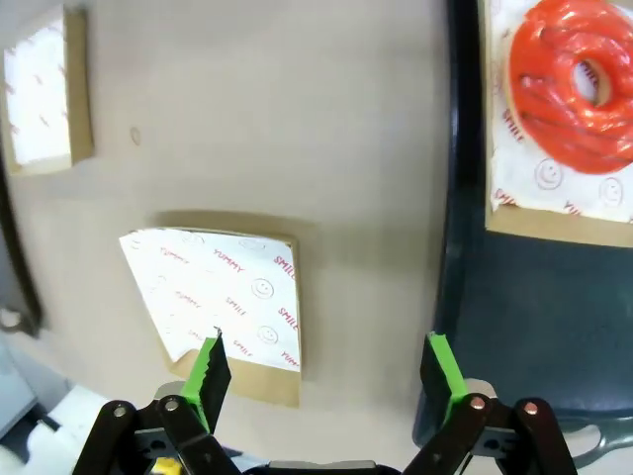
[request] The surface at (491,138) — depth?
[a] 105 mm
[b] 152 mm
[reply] [b] 152 mm
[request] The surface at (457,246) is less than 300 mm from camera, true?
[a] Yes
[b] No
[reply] [a] Yes
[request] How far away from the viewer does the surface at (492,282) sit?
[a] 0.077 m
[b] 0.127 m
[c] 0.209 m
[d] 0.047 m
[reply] [c] 0.209 m
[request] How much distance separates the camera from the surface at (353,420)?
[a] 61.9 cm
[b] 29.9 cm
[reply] [b] 29.9 cm
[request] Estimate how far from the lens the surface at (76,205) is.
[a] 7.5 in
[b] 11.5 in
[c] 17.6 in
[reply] [b] 11.5 in
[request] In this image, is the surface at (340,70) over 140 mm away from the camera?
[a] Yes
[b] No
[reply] [a] Yes
